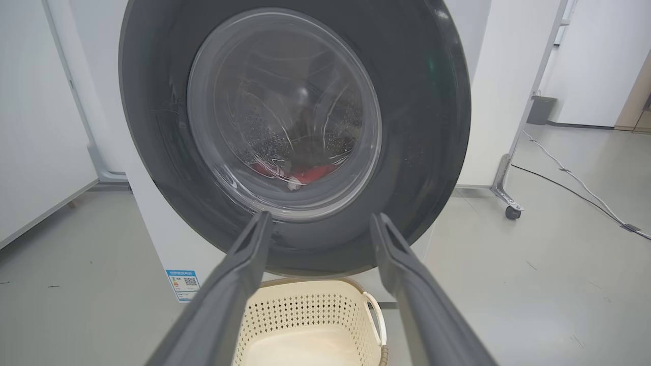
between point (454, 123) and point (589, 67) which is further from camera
point (589, 67)

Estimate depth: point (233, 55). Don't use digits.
thirty-eight centimetres

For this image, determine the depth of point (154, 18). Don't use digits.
thirty centimetres

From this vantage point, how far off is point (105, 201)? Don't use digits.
one hundred eight centimetres

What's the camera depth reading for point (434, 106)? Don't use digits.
twenty-seven centimetres

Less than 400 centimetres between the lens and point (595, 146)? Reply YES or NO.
YES

